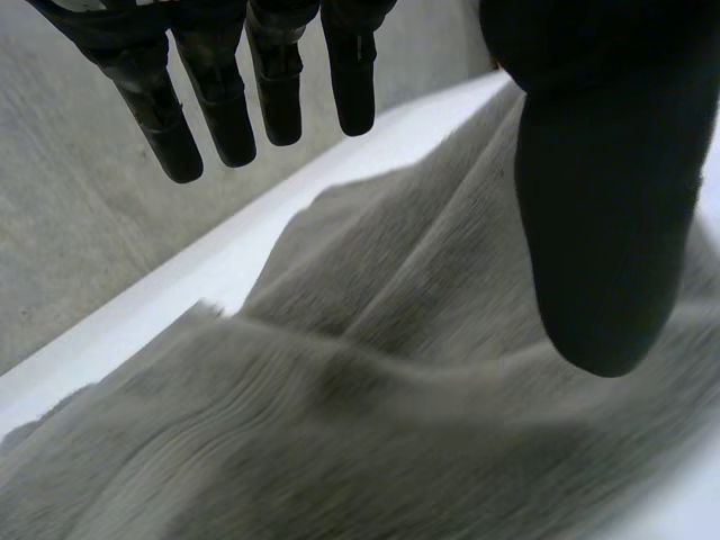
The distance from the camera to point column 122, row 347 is 17.1 inches.
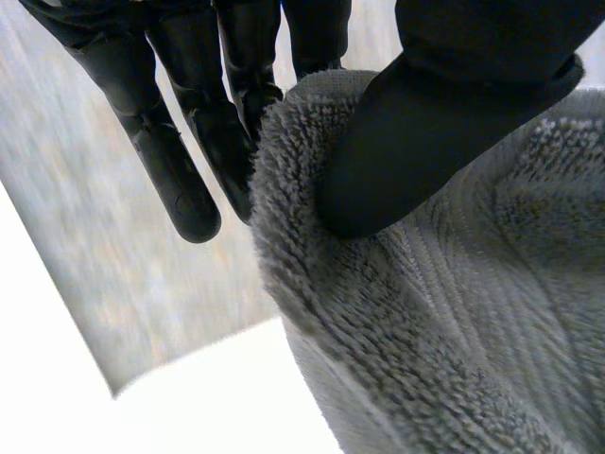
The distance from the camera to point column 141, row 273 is 24.9 inches.
